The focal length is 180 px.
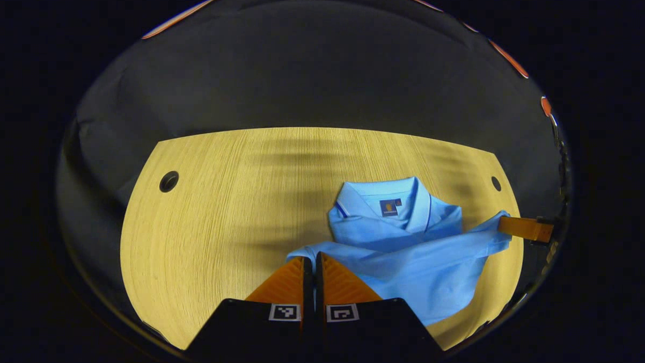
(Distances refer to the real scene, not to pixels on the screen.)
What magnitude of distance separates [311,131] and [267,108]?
4.71 inches

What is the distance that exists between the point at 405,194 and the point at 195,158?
17.60 inches

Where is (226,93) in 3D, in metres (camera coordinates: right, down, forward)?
(-0.166, -0.180, 0.230)

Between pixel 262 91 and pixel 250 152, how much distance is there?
14.3cm

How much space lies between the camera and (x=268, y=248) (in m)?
0.23

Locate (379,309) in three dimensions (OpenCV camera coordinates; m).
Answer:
(0.029, 0.070, 0.058)

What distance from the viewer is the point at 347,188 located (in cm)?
28.6

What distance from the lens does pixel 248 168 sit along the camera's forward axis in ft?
0.99

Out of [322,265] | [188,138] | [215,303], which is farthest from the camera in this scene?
[188,138]

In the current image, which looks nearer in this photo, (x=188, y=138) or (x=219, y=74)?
(x=219, y=74)

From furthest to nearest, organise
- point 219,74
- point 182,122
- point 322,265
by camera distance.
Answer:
1. point 182,122
2. point 219,74
3. point 322,265

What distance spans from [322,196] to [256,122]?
0.22 metres

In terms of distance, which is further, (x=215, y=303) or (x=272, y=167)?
(x=272, y=167)

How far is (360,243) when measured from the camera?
233 millimetres

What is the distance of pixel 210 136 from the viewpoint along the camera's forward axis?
344mm

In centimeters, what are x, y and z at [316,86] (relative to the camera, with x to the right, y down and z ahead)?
(-0.8, -18.0, 24.7)

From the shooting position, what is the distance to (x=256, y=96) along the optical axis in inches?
9.96

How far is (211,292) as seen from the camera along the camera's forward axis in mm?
167

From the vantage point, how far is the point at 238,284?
0.18 metres

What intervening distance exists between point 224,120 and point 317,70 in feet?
0.73

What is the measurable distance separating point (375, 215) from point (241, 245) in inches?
8.51

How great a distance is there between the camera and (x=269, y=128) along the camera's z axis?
36.5 centimetres

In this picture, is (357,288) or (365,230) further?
(365,230)
